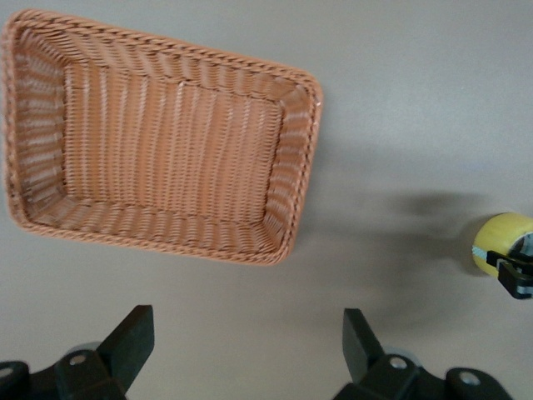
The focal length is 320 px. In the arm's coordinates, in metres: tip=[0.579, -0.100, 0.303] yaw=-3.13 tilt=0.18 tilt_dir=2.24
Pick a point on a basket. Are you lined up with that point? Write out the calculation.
Basket: at (151, 142)
Where the gripper would land: (237, 199)
Gap right in the picture ≈ -0.109 m
Gap up in the picture ≈ 0.082 m
Picture right, in the arm's axes = (cos(yaw), sin(yaw)) = (cos(-3.13), sin(-3.13)) = (-1.000, -0.012)
Picture up, in the arm's axes = (-sin(yaw), cos(yaw)) = (0.012, -1.000)
Move = gap right · picture right + gap up · picture up = -0.109 · (-1.000, -0.012) + 0.082 · (0.012, -1.000) = (0.110, -0.081) m
Goal = tip + move = (0.579, -0.100) + (0.110, -0.081) = (0.689, -0.181) m
Length of the move = √(0.110² + (-0.081)²) = 0.137 m
Lined up (within 0.02 m)? 0.137 ≥ 0.02, so no
